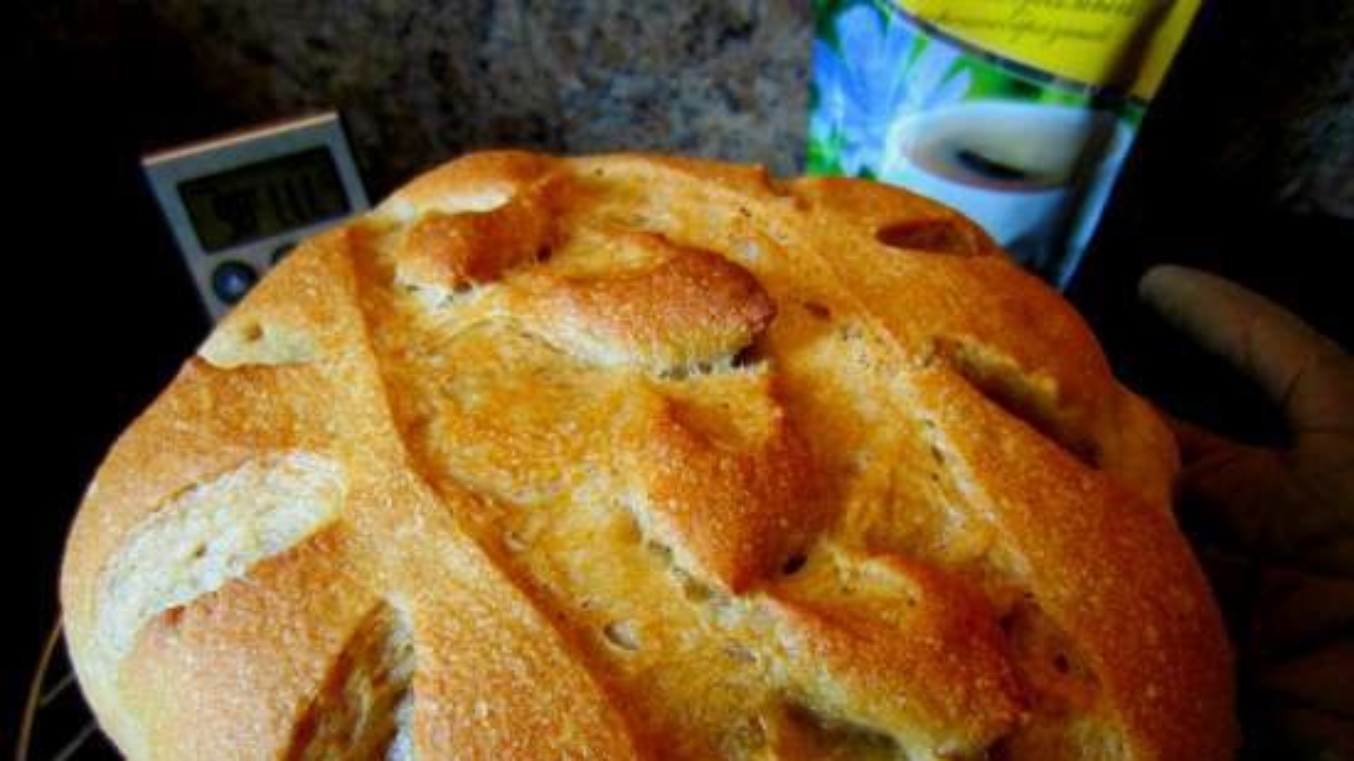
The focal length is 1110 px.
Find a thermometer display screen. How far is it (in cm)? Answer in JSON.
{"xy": [264, 198], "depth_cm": 35.8}
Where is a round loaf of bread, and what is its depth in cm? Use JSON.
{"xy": [643, 498], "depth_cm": 22.0}
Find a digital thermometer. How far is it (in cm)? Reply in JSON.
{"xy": [254, 198], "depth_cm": 35.6}
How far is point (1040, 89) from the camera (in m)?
0.32
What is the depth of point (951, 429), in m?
0.23
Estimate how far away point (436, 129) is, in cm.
42.1
